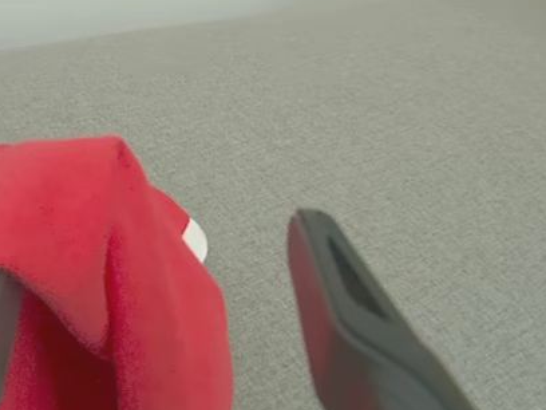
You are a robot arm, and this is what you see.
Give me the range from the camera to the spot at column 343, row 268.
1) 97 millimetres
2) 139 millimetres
1
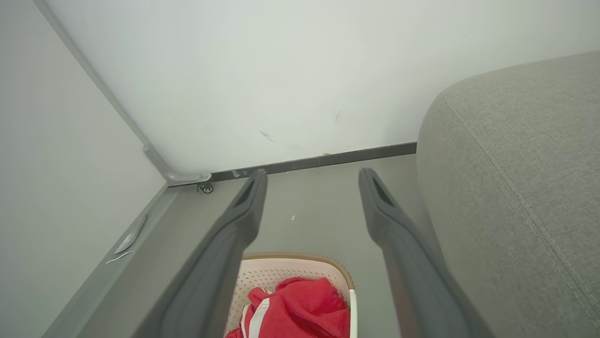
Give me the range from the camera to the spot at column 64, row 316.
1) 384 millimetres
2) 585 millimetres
2
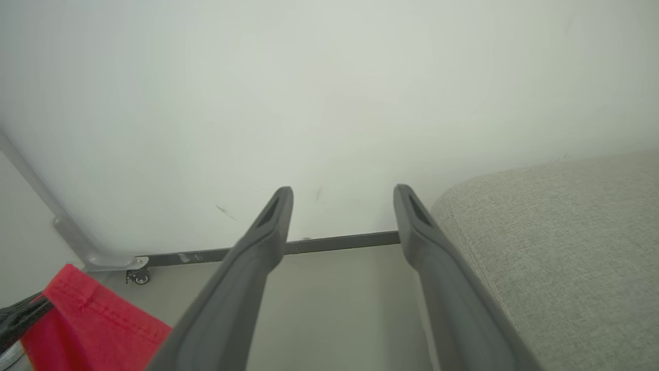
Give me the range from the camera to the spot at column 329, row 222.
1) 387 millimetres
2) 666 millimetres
2
